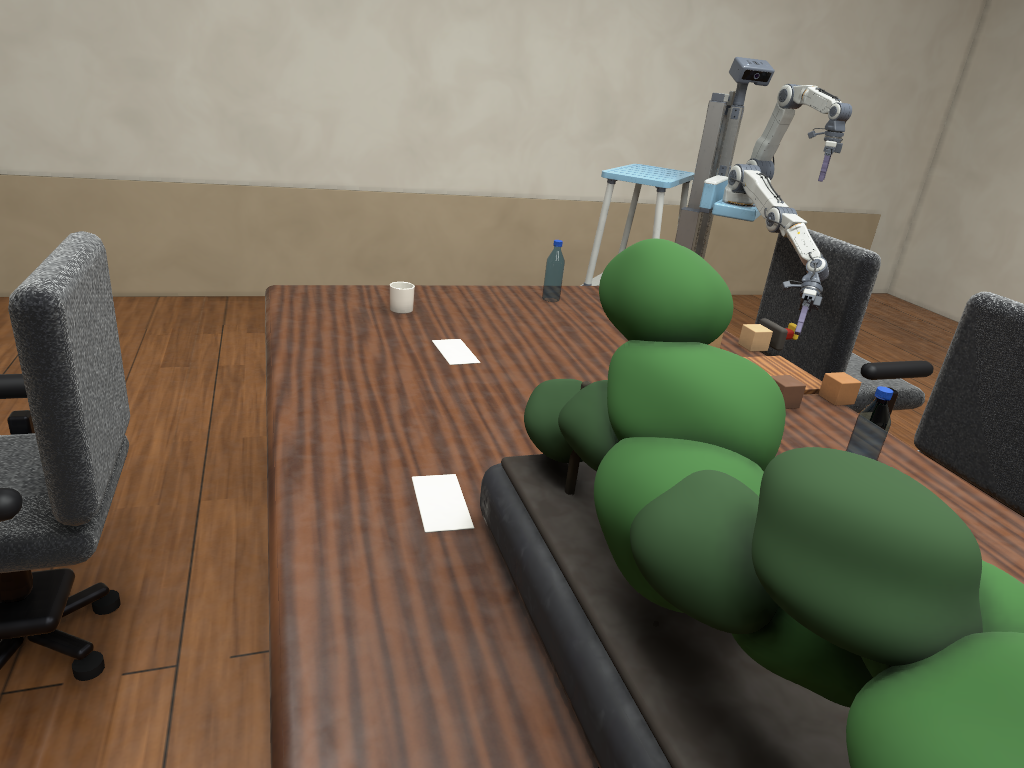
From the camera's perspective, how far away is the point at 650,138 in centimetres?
486.6

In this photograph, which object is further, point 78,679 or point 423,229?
point 423,229

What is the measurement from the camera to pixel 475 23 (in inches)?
165.25

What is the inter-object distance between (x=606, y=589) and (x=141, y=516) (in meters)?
1.998

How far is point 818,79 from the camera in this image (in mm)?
5076

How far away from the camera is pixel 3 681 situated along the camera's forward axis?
1.719m

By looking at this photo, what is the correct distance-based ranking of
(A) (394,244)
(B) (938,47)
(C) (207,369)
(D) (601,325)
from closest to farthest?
1. (D) (601,325)
2. (C) (207,369)
3. (A) (394,244)
4. (B) (938,47)

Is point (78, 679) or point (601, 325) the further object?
point (601, 325)

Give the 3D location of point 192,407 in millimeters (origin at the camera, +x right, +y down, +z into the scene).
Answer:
(-1423, 105, 3067)

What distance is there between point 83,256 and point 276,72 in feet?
9.625

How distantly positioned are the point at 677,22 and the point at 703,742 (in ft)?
15.854

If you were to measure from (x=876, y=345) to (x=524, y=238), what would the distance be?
8.472ft

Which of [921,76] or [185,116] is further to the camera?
[921,76]

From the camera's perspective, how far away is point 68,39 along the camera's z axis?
362.3cm

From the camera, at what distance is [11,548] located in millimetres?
1440

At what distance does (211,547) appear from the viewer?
2.244 m

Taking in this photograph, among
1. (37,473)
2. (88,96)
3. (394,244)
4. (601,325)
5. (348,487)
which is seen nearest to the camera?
(348,487)

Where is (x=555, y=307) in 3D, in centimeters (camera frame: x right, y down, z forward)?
(15.6, -27.4, 246.4)

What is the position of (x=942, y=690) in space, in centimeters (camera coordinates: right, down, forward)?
(27.8, 19.8, 44.4)

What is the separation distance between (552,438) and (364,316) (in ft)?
4.077

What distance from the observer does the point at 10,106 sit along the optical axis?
366.8 centimetres

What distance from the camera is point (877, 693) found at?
0.478m

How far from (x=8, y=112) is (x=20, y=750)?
3485mm
